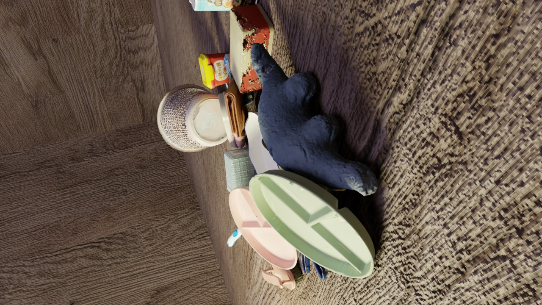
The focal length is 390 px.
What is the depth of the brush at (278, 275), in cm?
97.8
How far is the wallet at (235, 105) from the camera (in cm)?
87.2
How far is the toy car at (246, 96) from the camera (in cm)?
94.7
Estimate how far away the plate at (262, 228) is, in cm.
91.6
